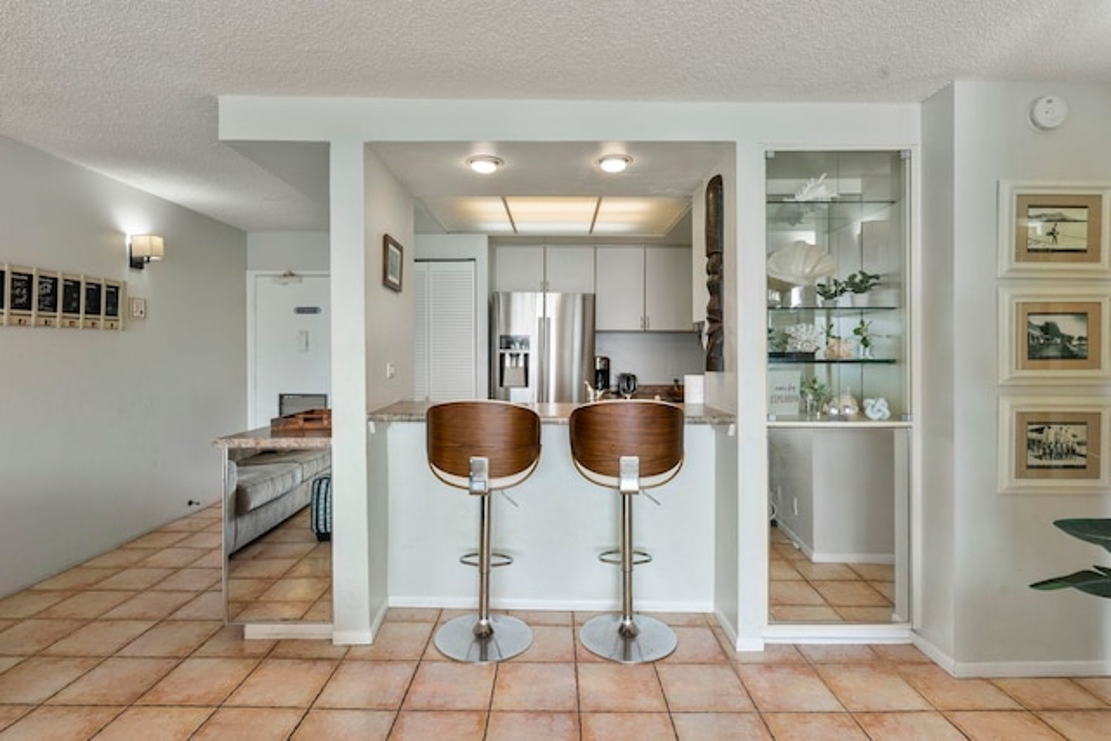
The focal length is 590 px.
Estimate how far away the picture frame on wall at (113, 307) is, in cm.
362.1
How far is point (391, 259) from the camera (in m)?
2.850
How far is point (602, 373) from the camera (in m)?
5.301
